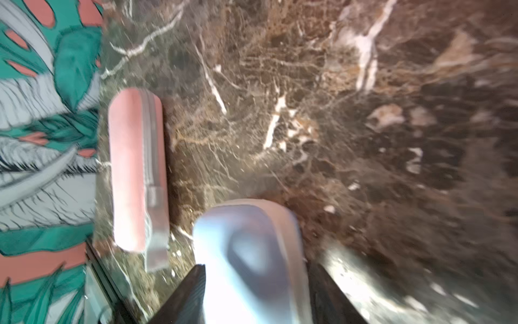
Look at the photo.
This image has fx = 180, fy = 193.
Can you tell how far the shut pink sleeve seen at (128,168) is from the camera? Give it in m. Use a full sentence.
The z-distance from the camera to the shut pink sleeve seen at (128,168) is 0.196m.
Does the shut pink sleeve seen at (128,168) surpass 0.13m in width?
no
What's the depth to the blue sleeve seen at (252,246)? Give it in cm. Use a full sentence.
The distance between the lens and the blue sleeve seen at (252,246) is 10.0cm.
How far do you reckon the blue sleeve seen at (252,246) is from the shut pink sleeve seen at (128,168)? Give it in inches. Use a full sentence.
The vector from the blue sleeve seen at (252,246) to the shut pink sleeve seen at (128,168) has a length of 6.7in.
